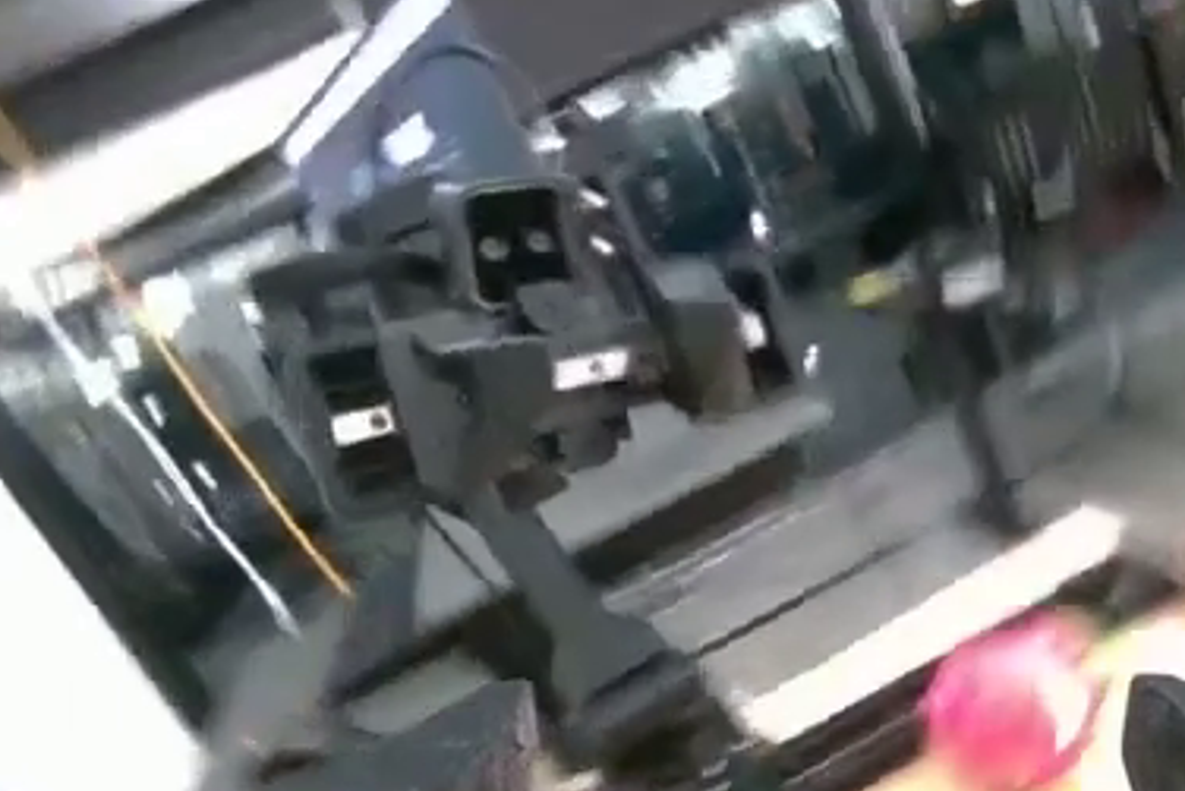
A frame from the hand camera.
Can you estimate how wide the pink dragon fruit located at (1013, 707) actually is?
4 inches
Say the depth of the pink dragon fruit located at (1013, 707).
22 inches
